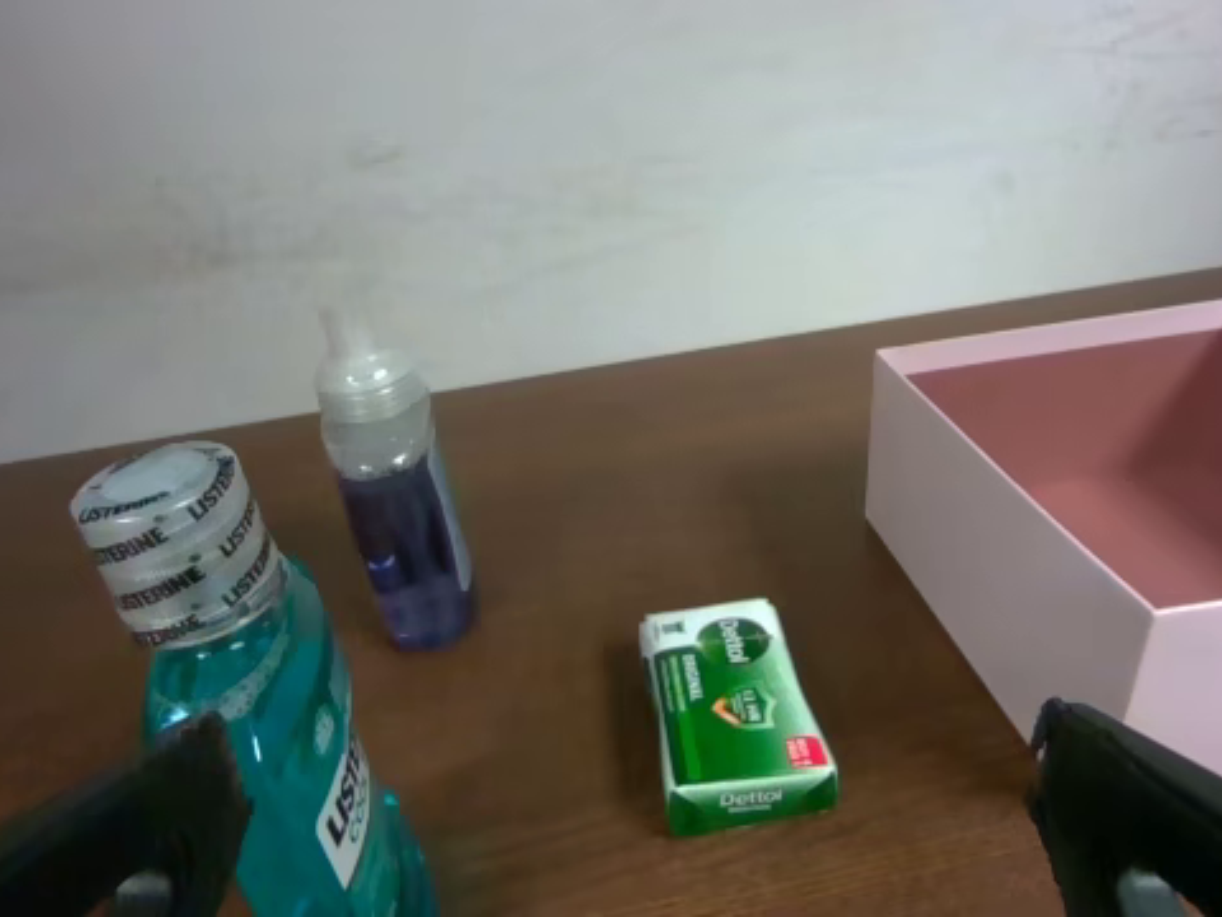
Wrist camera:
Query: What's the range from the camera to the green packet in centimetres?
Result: roughly 26.8 cm
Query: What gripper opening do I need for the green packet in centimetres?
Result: roughly 5.0 cm
